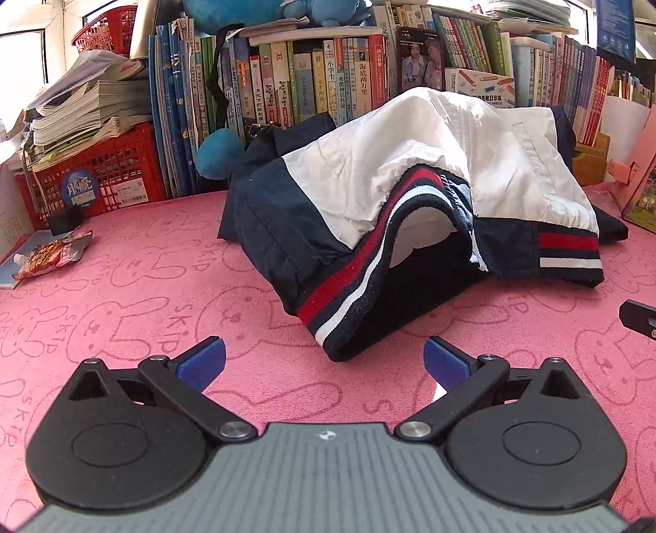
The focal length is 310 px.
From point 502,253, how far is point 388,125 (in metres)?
0.139

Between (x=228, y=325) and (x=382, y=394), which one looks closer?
(x=382, y=394)

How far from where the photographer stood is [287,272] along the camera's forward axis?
7.60 inches

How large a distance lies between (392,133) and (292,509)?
0.733 ft

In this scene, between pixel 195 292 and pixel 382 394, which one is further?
pixel 195 292

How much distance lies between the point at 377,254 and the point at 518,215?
6.08 inches

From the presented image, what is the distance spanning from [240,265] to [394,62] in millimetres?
405

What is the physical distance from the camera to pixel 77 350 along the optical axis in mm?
188

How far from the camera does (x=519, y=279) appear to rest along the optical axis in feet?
0.791

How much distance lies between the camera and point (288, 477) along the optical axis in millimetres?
46

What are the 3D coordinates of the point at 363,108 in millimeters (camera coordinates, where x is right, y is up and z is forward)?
(57, 249, 439)

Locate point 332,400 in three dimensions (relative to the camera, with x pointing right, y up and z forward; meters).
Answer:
(0.003, -0.076, 0.162)

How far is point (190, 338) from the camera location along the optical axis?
20.5 cm

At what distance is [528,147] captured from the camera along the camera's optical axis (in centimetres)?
29.1

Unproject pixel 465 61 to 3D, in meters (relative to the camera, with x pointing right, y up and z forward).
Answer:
(0.248, 0.365, 0.417)

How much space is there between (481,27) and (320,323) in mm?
583

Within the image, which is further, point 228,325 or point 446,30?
point 446,30

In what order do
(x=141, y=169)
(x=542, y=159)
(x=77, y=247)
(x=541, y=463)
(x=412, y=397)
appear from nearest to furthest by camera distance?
(x=541, y=463)
(x=412, y=397)
(x=542, y=159)
(x=77, y=247)
(x=141, y=169)

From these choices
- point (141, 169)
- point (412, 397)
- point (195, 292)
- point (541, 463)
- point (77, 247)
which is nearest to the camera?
point (541, 463)

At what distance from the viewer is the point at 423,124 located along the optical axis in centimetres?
21.0

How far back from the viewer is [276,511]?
0.037 metres

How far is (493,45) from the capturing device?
1.283 feet

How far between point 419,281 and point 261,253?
117mm
